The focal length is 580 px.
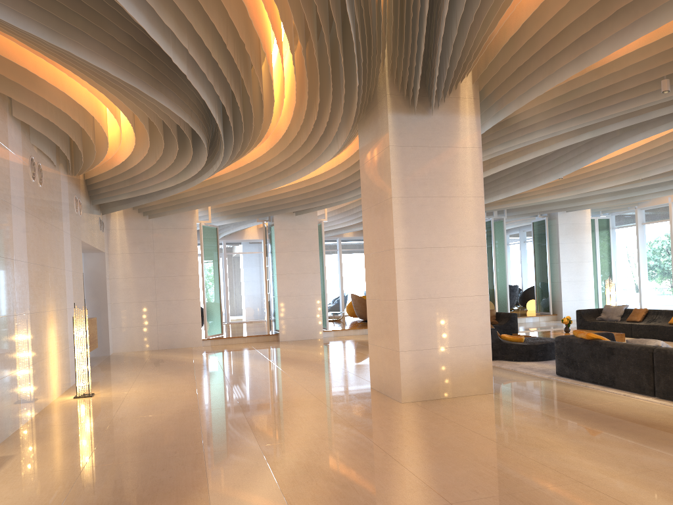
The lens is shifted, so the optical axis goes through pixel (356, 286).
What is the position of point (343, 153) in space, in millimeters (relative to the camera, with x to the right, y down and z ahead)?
(-262, -2616, 11500)

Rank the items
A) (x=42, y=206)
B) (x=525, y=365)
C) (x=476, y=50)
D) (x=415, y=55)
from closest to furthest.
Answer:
1. (x=415, y=55)
2. (x=476, y=50)
3. (x=42, y=206)
4. (x=525, y=365)

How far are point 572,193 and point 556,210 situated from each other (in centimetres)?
390

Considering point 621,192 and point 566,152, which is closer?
point 566,152

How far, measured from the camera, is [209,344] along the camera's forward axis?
1603 centimetres

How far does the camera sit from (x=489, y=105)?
7495mm

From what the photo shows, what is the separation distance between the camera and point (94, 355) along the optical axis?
48.1 feet

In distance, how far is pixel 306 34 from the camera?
817cm

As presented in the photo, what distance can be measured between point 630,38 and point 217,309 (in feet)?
44.4

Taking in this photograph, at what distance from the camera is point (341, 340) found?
1561 centimetres

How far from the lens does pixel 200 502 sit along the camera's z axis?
4041 mm

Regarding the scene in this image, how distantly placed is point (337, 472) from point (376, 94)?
485 centimetres

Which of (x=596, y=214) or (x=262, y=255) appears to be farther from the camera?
(x=262, y=255)

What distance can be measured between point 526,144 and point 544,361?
362cm

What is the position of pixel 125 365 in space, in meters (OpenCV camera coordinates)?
(-4.89, 1.68, 12.31)

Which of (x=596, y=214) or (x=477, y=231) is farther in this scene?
(x=596, y=214)

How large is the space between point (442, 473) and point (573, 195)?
1286 cm

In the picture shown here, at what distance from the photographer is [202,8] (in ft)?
16.9

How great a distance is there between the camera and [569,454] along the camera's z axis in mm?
4736

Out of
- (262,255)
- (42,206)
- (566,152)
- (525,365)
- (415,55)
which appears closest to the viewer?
(415,55)

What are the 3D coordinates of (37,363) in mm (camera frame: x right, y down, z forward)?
(-4186, 1018, 7634)

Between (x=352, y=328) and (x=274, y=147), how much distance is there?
789 cm

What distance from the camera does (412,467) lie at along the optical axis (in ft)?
15.0
